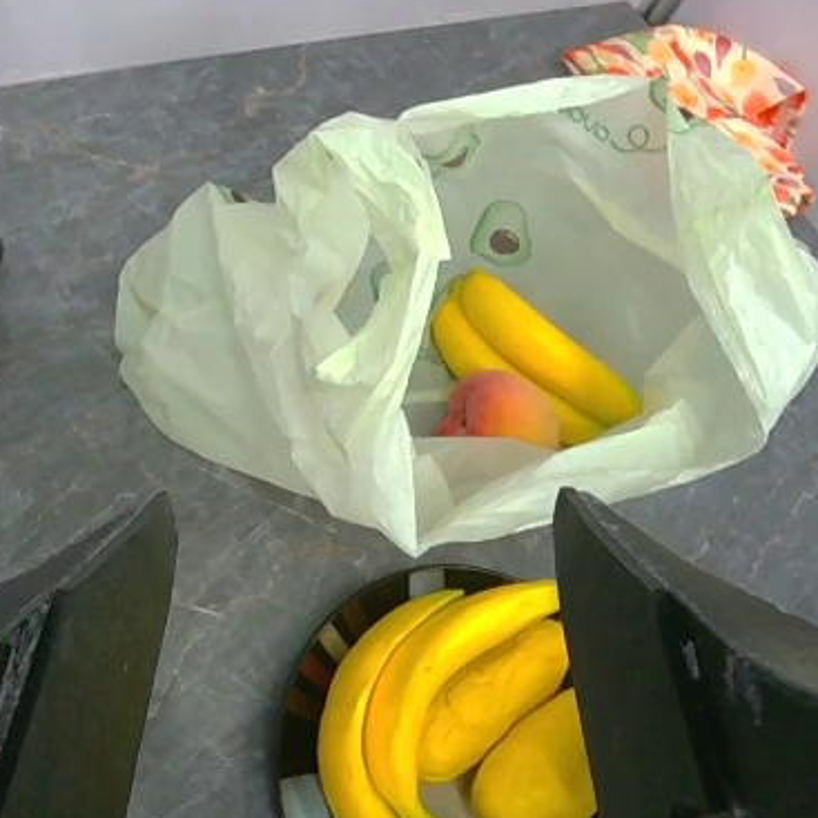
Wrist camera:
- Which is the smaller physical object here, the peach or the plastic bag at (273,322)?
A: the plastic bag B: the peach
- B
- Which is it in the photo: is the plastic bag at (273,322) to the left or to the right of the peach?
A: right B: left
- B
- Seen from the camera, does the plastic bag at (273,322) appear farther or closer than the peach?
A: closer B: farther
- A
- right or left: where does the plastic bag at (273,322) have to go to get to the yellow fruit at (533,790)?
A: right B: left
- A
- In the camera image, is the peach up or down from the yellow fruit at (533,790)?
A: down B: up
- B
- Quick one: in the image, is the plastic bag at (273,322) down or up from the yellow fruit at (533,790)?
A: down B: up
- B
